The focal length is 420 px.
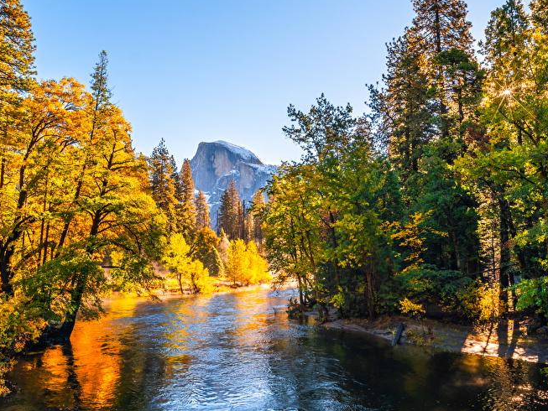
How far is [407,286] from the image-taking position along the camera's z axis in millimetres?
28327

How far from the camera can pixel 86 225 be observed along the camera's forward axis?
79.7ft

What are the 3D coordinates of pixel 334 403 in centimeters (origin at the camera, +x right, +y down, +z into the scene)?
(202, 692, 1458)

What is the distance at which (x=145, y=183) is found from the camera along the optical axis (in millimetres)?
35583

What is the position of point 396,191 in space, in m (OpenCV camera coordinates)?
(8.43, -0.92, 30.57)

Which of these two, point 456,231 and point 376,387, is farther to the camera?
point 456,231

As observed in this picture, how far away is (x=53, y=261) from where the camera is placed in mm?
19088

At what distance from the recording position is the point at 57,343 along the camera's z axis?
2334cm

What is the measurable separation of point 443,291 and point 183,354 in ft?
52.2

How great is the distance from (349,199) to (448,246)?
28.1 ft

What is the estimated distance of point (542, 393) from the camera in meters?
15.1

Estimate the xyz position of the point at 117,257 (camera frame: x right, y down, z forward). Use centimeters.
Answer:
(-894, 294, 2269)

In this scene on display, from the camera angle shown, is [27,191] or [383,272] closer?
[27,191]

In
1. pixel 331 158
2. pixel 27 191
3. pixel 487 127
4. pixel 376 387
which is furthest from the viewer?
pixel 331 158

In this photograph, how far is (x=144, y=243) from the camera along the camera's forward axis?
2310cm

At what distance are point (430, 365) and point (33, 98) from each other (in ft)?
82.2

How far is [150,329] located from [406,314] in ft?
60.0

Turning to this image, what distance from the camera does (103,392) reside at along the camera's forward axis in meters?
15.1

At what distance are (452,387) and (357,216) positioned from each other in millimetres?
13220

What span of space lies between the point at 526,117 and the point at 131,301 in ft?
150

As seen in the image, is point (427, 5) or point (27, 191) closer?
point (27, 191)

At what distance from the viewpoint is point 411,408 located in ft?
46.1

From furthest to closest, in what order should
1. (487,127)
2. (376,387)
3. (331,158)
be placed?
(331,158) > (487,127) > (376,387)
